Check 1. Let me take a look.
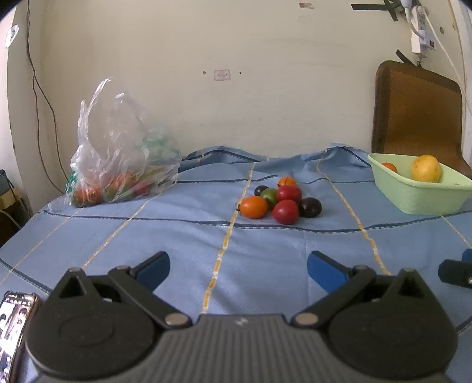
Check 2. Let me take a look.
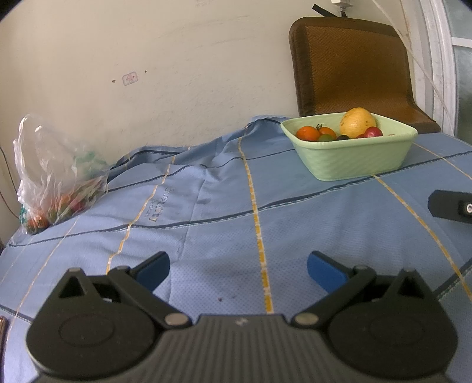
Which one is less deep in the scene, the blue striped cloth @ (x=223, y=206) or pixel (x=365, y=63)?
The blue striped cloth @ (x=223, y=206)
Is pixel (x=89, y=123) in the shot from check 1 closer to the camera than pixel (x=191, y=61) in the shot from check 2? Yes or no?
Yes
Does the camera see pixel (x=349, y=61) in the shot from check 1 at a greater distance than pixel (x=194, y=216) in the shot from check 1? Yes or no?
Yes
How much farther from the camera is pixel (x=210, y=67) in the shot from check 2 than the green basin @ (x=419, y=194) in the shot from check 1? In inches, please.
6.6 inches
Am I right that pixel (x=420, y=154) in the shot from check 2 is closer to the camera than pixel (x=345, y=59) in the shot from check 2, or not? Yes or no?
Yes
